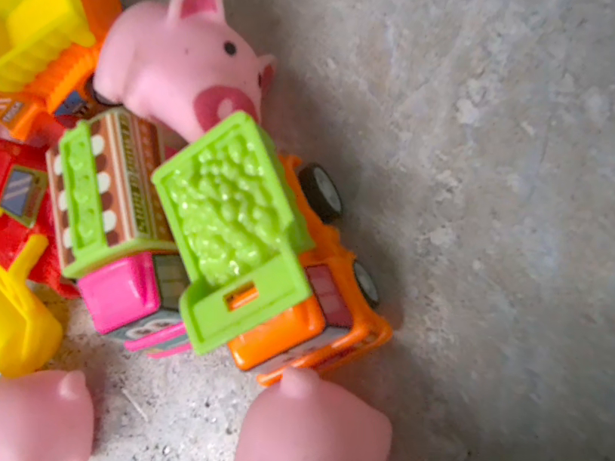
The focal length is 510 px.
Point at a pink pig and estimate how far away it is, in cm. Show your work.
Pixel: (179, 67)
Edge pixels: (134, 111), (235, 32)
Apparent size = √((235 - 134)² + (111 - 32)²) = 128 px
Real size ≈ 2.6 cm
Distance = focal length × real size / apparent size = 510 × 2.6 / 128 = 10.4 cm
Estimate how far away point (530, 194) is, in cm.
9.8
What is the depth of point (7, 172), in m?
0.119
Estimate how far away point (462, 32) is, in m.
0.104
